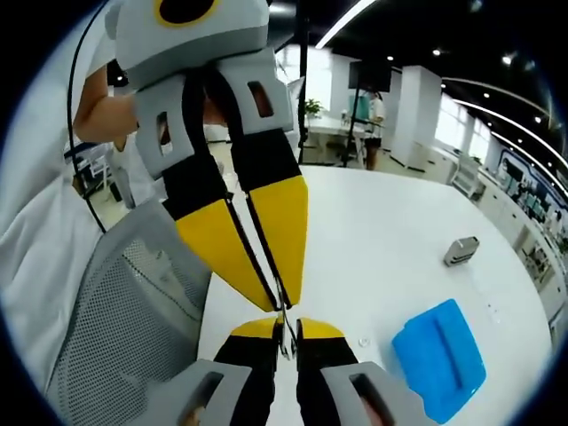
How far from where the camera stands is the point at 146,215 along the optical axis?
20.5 cm

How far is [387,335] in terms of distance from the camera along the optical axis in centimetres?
20.9

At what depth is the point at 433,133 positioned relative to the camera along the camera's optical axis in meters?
2.877

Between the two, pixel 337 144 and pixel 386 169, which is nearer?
pixel 337 144

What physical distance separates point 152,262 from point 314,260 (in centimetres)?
26.0

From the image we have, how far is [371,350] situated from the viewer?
194mm

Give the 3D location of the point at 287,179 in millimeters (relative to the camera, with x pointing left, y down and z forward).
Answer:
(-1, -19, 73)

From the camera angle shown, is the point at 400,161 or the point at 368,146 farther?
the point at 400,161

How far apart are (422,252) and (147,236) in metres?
0.520

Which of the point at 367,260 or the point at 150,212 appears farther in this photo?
the point at 367,260

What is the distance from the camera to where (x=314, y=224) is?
0.406m

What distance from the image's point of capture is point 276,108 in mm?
65

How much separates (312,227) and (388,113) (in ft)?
15.598

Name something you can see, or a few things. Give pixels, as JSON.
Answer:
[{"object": "thin tweezers", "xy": [267, 267]}]

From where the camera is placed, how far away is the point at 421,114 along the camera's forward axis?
256.8 centimetres

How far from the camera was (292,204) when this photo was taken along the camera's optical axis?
77 mm

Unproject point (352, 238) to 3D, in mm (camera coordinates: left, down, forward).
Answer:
(-139, 24, 375)

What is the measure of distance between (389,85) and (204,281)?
1.834 meters
